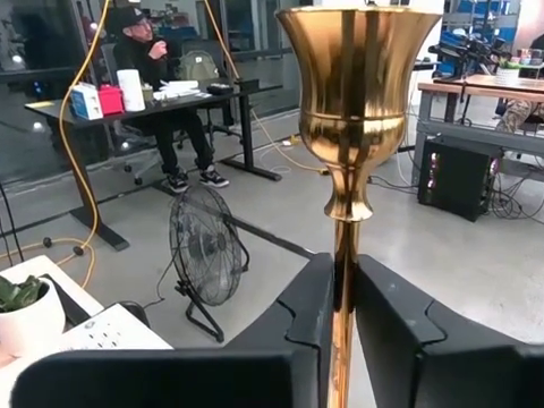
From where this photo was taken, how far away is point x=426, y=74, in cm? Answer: It's 278.9 cm away.
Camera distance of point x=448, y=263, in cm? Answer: Roughly 208.0 cm from the viewpoint.
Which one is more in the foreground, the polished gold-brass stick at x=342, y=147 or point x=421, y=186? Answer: Should be the polished gold-brass stick at x=342, y=147.
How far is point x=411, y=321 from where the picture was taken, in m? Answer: Maybe 0.062 m.
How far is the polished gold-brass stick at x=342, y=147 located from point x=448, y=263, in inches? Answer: Best guess: 89.7 in.
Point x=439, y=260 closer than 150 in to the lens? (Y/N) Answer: Y
